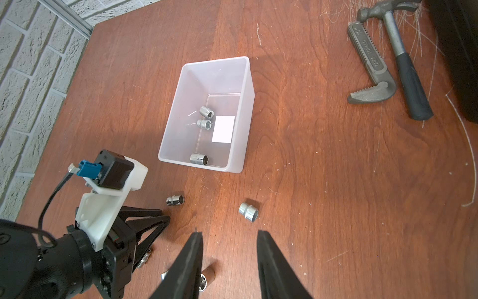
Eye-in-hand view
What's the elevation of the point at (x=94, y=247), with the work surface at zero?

0.11 metres.

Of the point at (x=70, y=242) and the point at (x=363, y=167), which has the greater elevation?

The point at (x=70, y=242).

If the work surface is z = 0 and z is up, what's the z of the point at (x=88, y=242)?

0.11 metres.

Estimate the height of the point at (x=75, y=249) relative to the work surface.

0.12 metres.

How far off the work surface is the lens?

0.25 metres.

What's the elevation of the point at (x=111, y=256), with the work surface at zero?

0.10 metres.

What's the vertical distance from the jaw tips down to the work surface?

0.15 metres.

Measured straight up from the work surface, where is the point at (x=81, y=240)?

0.12 metres.

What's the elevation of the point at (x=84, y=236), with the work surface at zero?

0.12 metres.

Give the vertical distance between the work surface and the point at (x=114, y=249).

0.10 metres.

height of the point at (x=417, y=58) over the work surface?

0.00 metres.

